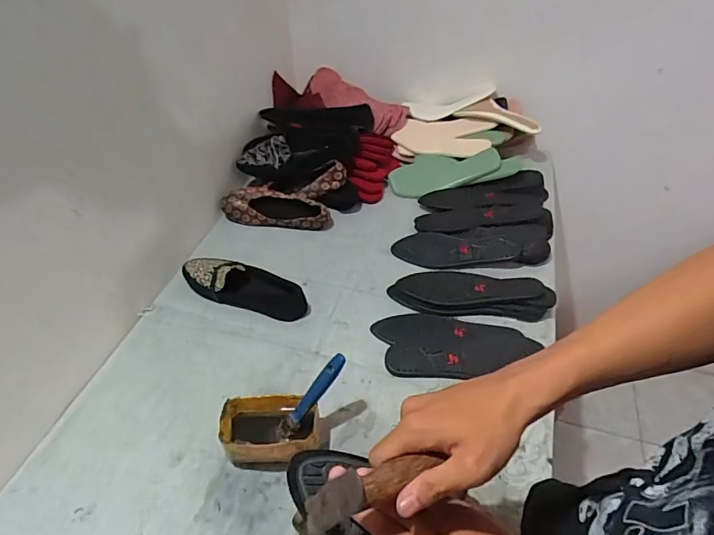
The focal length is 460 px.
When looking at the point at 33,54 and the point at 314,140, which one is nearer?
the point at 33,54

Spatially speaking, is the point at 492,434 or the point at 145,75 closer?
the point at 492,434

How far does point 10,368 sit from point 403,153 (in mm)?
869

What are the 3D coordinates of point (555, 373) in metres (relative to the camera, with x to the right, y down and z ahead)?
(0.154, 0.083, 0.361)

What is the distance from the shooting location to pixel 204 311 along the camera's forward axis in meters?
0.835

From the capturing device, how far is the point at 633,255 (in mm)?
1384

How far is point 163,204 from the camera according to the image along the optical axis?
2.923 feet

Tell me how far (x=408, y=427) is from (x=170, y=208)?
71.9cm

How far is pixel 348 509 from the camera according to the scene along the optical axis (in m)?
0.296

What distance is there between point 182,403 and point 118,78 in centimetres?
49.8

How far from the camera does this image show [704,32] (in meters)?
0.952

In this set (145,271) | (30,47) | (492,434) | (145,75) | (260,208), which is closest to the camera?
(492,434)

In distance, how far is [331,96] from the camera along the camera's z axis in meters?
1.282

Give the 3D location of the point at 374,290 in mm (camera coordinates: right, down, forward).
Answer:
(33, 42, 859)

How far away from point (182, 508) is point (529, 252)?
0.698m

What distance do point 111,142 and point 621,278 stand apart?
1.413m

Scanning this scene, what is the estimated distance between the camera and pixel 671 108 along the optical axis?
1078 millimetres

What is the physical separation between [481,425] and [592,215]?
1.174m

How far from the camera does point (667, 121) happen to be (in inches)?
43.49

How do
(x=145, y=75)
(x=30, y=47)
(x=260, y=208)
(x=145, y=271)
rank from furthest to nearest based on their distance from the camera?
(x=260, y=208), (x=145, y=271), (x=145, y=75), (x=30, y=47)

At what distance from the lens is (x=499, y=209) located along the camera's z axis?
958 mm

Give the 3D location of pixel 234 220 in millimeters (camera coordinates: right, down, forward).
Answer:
(-262, -101, 994)

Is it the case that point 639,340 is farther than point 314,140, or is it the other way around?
point 314,140
